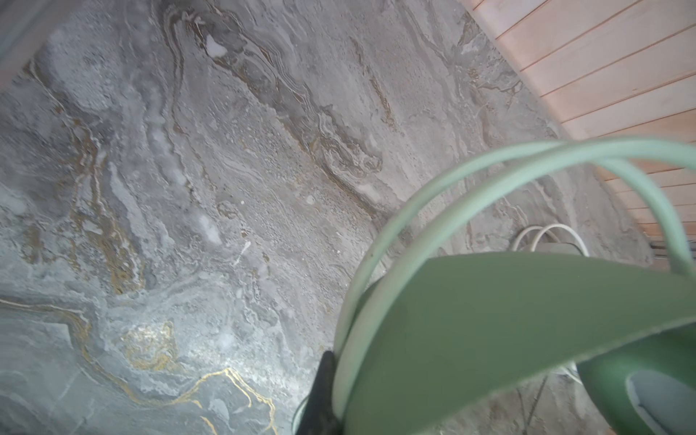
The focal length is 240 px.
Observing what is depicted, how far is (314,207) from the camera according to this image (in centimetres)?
29.9

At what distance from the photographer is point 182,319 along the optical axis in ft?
0.82

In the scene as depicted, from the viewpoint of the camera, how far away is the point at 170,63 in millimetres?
245

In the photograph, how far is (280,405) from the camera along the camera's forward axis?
0.29m

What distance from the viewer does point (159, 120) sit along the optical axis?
0.24 meters

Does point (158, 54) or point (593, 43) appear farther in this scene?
point (593, 43)

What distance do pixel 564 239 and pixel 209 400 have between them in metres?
0.65

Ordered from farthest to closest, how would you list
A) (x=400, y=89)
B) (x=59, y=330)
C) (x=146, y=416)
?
(x=400, y=89) > (x=146, y=416) > (x=59, y=330)

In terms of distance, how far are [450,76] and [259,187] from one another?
32.9 centimetres

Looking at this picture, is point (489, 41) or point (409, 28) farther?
point (489, 41)

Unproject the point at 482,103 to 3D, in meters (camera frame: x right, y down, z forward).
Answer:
(0.232, -0.185, 0.400)

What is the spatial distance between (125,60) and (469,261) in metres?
0.33

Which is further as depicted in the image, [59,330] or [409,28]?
[409,28]

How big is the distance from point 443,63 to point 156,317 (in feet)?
1.57

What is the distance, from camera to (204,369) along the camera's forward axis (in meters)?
0.26

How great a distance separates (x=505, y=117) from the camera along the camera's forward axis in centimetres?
42.0

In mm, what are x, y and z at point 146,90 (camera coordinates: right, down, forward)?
(-190, -122, 238)

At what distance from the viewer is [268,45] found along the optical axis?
0.915 feet

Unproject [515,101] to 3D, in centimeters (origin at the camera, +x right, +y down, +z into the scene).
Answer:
(30.7, -20.2, 42.8)

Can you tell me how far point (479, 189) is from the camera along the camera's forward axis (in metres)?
0.06

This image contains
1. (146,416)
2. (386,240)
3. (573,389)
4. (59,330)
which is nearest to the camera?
(386,240)

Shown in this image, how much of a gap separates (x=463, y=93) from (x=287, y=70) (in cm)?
27.5

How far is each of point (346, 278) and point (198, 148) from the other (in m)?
0.22
